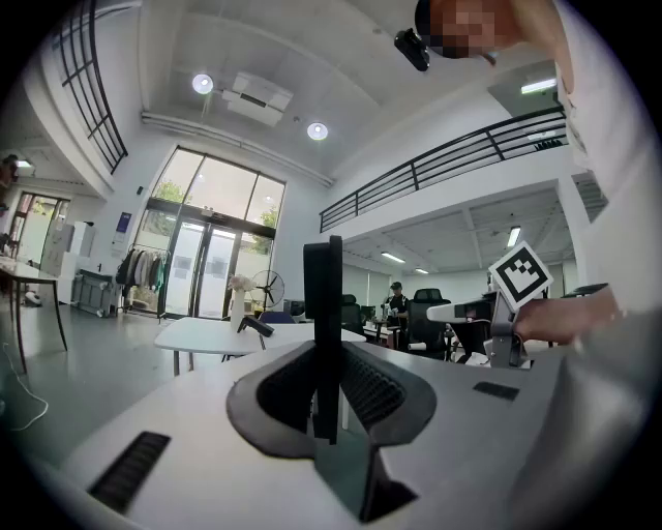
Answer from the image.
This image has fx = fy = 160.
Which of point (253, 310) and point (287, 206) is at the greater distance from the camera?
Answer:
point (287, 206)
What's the extra depth of point (435, 255) beyond point (397, 330) (metres)? No need to be exact. Digits only.
Answer:
2.8
What's the spatial distance between point (397, 330) and point (287, 206) (metres)? No need to be exact. Digits only.
Answer:
4.3
Distance from camera to point (351, 243) minus distance to point (360, 326): what is it (metres)? No need to be exact. Digits only.
Answer:
2.5
Tell me the distance between the camera and point (355, 208). (in metres) No need to be exact. Digits only.
Answer:
3.7
How far are point (360, 326) and point (253, 310) from each other (metres)? No need to be exact. Digits only.
Answer:
2.6
